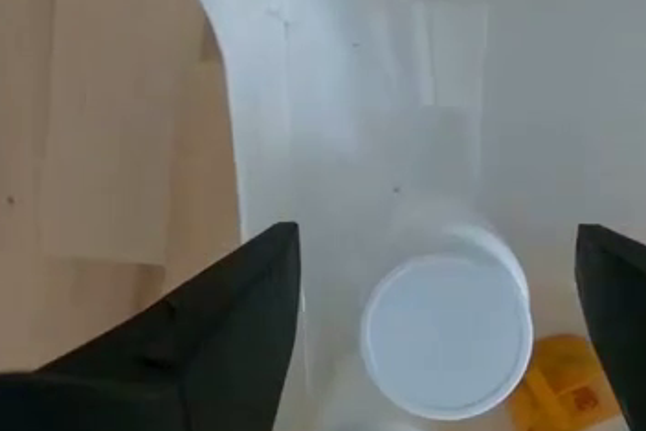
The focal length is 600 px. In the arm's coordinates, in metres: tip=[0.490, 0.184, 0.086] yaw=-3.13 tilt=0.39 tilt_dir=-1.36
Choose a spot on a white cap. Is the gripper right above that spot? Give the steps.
White cap: pixel (446, 327)
Going straight down, the gripper lands at: (445, 239)
Gap right in the image ≈ 0.001 m
Gap up in the image ≈ -0.017 m
Image right, in the arm's axes = (cos(yaw), sin(yaw)) = (cos(-3.13), sin(-3.13)) = (-1.000, -0.012)
Image up, in the arm's axes = (-sin(yaw), cos(yaw)) = (0.012, -1.000)
Move = gap right × image right + gap up × image up = 0.001 × (-1.000, -0.012) + (-0.017) × (0.012, -1.000) = (-0.001, 0.017) m
Goal = tip + move = (0.490, 0.184) + (-0.001, 0.017) = (0.489, 0.201) m
Length of the move = √((-0.001)² + 0.017²) = 0.017 m
Lined up (within 0.02 m)? 0.017 < 0.02, so yes
